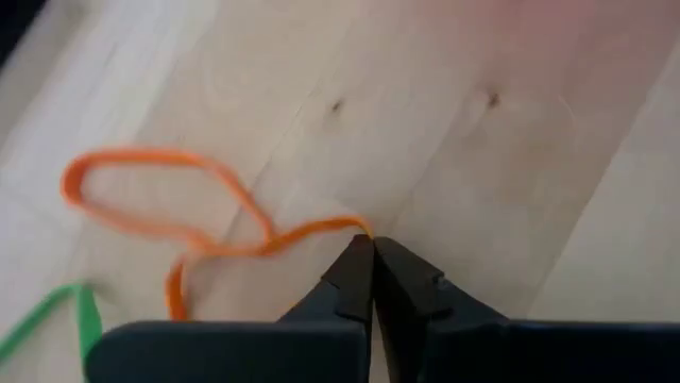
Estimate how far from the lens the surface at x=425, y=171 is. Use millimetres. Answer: 99 millimeters
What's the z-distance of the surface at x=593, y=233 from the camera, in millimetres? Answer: 92 millimeters
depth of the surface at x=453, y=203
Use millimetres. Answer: 97 millimeters
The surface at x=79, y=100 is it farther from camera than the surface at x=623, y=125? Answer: Yes
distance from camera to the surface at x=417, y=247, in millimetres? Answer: 97 millimeters
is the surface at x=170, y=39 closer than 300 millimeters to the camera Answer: Yes
